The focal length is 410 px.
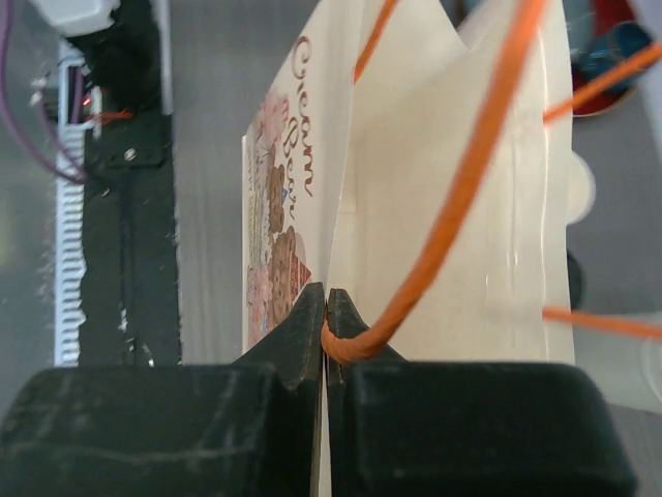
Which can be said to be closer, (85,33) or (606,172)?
(85,33)

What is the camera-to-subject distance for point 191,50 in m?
0.520

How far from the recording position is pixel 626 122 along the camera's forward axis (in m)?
0.607

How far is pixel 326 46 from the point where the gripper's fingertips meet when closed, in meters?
0.103

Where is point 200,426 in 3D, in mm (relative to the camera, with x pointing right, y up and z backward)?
(-10, -14, -31)

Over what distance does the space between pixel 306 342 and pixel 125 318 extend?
42.0cm

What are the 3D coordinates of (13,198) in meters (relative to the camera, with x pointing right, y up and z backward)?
(-0.357, 0.056, -0.449)

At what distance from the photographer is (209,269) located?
0.468m

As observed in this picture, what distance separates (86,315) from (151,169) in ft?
0.590

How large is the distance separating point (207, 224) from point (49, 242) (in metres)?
0.172

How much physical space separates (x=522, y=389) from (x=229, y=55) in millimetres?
580

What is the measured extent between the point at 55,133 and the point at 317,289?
19.13 inches

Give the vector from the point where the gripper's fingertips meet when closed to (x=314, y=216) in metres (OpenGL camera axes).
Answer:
(-0.005, 0.031, -0.021)

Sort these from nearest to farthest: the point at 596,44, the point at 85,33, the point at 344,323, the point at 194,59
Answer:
the point at 344,323, the point at 85,33, the point at 194,59, the point at 596,44

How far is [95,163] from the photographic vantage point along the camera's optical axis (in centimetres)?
46.9

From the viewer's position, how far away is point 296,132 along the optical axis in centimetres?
19.8

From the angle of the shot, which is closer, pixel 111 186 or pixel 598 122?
pixel 111 186

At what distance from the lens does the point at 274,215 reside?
0.234 metres

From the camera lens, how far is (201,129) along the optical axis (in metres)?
0.500

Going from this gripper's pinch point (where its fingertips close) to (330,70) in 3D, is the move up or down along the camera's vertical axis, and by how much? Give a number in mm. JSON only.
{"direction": "up", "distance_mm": 89}

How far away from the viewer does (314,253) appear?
167 mm

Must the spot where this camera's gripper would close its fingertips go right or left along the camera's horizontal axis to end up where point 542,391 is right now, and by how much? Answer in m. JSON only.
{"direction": "right", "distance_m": 0.020}

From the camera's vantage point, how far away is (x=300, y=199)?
0.188 m

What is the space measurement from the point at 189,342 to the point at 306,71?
0.354 metres

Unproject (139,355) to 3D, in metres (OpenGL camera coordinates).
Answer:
(-0.210, -0.117, -0.437)

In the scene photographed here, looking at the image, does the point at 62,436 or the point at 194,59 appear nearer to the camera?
the point at 62,436

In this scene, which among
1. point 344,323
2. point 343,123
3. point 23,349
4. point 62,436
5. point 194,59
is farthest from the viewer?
point 194,59
